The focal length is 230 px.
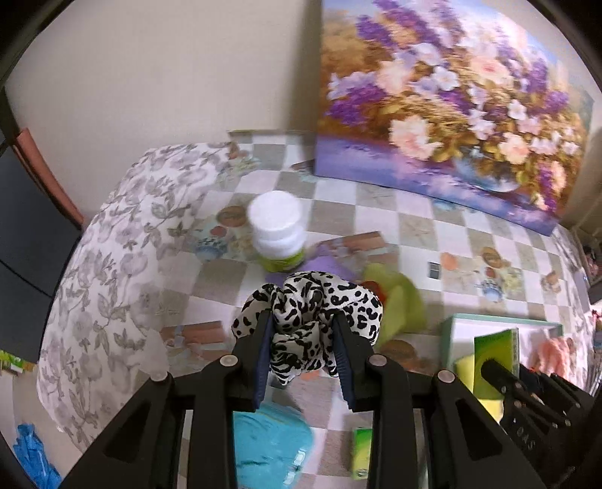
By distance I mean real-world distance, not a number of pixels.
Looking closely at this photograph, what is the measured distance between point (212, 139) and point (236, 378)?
529mm

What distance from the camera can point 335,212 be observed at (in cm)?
33.8

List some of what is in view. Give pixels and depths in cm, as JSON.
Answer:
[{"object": "leopard-print scrunchie", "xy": [312, 305], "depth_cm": 11.4}]

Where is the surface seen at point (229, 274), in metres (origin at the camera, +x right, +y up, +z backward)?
(-0.093, -0.021, -0.295)

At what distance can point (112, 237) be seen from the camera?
0.337 m

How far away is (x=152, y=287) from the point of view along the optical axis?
0.286 m

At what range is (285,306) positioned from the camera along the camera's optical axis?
110 mm

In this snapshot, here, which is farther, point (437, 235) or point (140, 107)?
point (140, 107)

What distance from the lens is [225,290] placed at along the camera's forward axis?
0.930 ft

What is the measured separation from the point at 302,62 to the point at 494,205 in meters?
0.439

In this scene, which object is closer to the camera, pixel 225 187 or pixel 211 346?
pixel 211 346

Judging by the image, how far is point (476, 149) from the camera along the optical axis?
26.4 cm

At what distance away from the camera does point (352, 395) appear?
0.214 ft

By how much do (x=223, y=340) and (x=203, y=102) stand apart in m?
0.464

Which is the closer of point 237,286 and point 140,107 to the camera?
point 237,286

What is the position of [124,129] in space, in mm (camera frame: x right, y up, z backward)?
(-499, 366, -436)

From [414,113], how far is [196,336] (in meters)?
0.430

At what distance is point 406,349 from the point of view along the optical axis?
0.781ft
